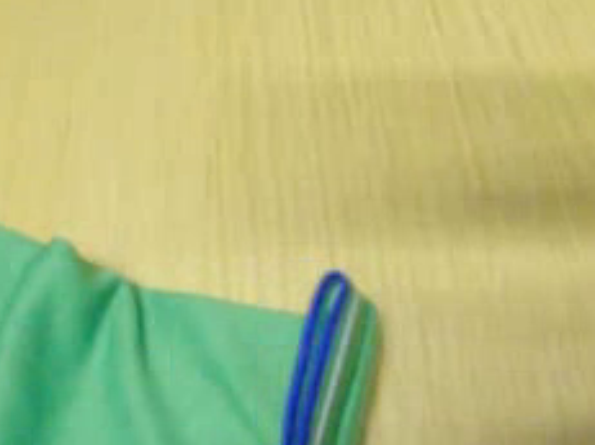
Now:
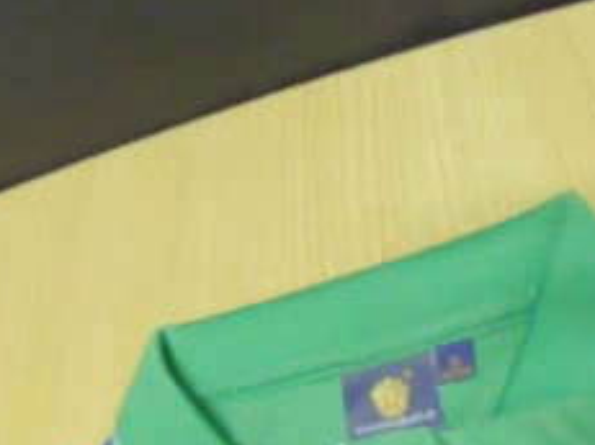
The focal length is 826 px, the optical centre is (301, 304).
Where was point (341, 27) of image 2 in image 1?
out of view
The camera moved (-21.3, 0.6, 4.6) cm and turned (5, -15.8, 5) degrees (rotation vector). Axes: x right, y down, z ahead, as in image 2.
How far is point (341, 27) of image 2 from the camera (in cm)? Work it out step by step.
Match in image 1: out of view, so can't triangulate
Estimated depth ≈ 28.8 cm
